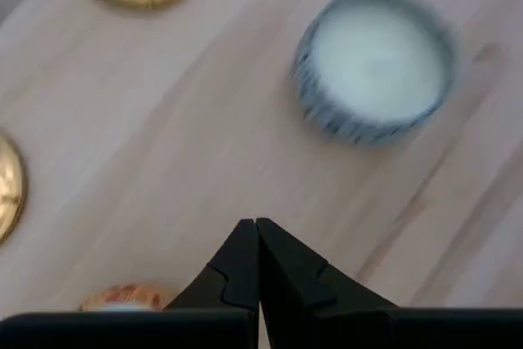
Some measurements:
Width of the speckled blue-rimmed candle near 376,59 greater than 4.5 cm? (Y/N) Y
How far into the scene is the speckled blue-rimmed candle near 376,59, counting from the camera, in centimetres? The camera is 14.8 cm from the speckled blue-rimmed candle near 376,59.
